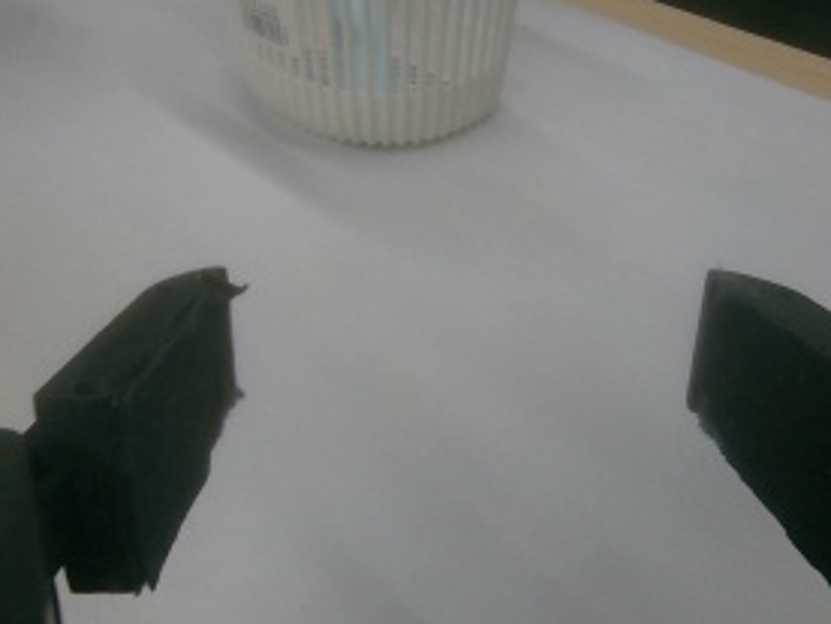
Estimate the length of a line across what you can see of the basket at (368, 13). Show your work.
Real size ≈ 13.0 cm
Opposite edges: (230, 24), (513, 24)
Apparent size = 513 − 230 = 283 px
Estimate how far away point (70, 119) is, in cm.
33.0
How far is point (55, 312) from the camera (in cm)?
24.3
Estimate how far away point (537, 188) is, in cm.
29.9
